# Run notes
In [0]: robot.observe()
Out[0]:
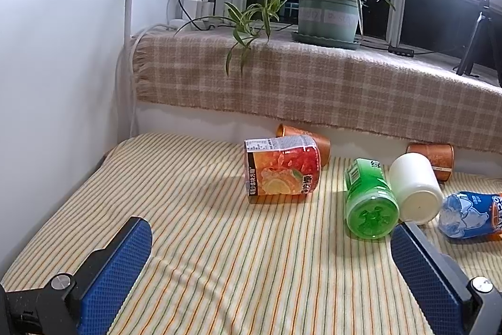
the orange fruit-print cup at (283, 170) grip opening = 9.9 cm.
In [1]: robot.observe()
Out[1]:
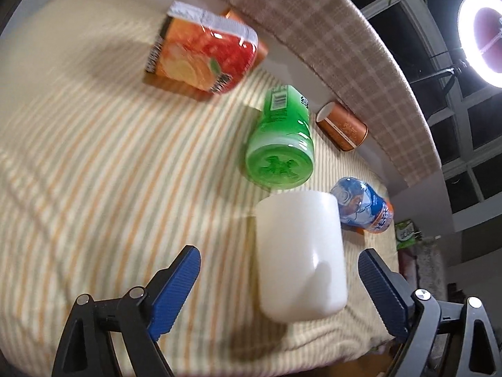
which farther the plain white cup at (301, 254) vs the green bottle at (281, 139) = The green bottle.
